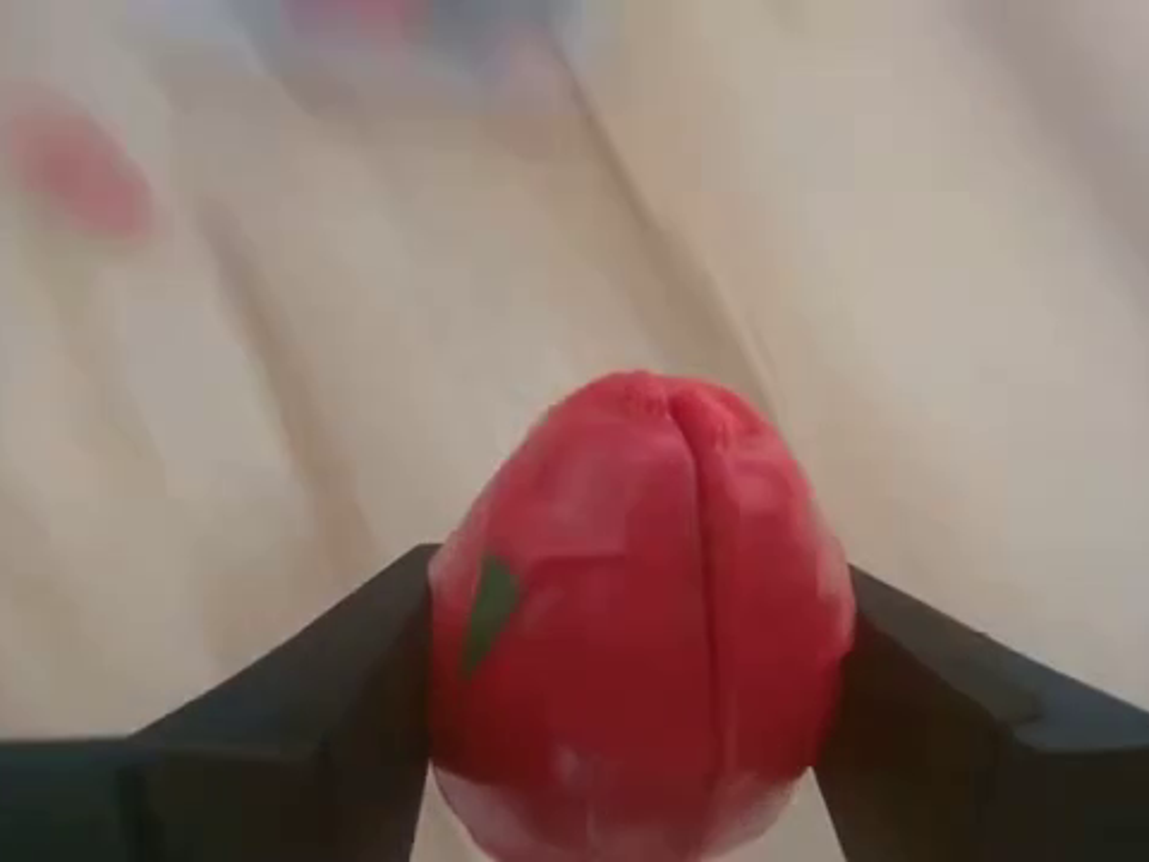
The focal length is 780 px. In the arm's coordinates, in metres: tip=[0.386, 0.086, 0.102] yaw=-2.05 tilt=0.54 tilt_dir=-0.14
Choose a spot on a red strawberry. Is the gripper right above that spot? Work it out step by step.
Red strawberry: pixel (647, 611)
Spot straight below the gripper: (616, 567)
Gap right in the picture: about 0.006 m
Gap up in the picture: about -0.003 m
Picture right, in the arm's axes = (cos(yaw), sin(yaw)) = (cos(-2.05), sin(-2.05)) = (-0.461, -0.887)
Picture up, in the arm's axes = (-sin(yaw), cos(yaw)) = (0.887, -0.461)
Move = gap right * picture right + gap up * picture up = 0.006 * (-0.461, -0.887) + (-0.003) * (0.887, -0.461) = (-0.005, -0.004) m
Goal = tip + move = (0.386, 0.086) + (-0.005, -0.004) = (0.381, 0.082) m
Length of the move = sqrt((-0.005)^2 + (-0.004)^2) = 0.006 m
Lined up (within 0.02 m)? 0.006 < 0.02, so yes
